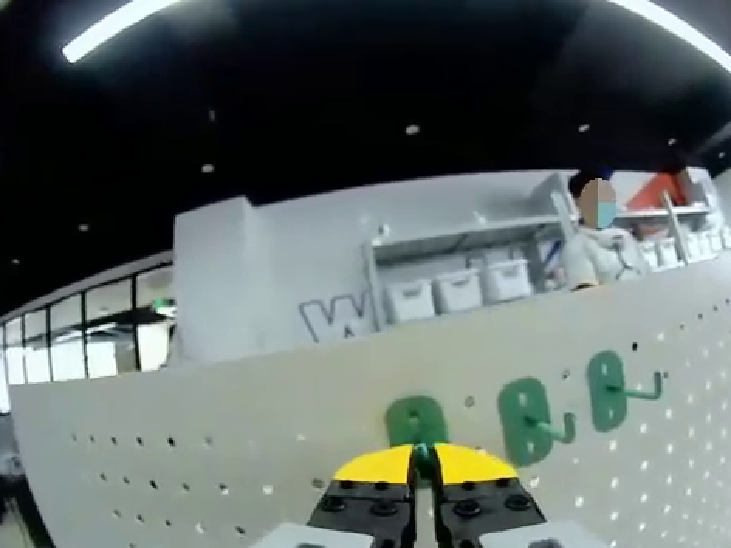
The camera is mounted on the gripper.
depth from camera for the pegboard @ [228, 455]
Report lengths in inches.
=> approx. 5.3 in
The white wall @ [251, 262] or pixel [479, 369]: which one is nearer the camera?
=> pixel [479, 369]
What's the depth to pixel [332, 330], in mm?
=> approx. 2629 mm
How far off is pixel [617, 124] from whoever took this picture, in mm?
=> approx. 2248 mm
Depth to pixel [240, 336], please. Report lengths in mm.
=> approx. 2421 mm
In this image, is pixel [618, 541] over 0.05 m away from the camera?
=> yes
